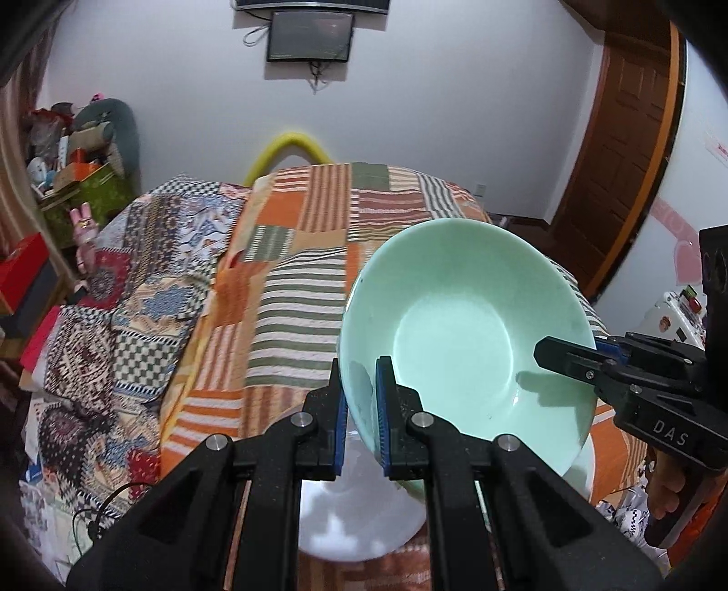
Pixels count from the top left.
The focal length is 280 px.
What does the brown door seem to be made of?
Wood
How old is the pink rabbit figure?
Can't tell from the photo
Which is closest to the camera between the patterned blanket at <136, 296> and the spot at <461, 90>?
the patterned blanket at <136, 296>
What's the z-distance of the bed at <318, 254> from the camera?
48.1 cm
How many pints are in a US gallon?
There are 8 pints in a US gallon.
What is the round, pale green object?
It is a bowl.
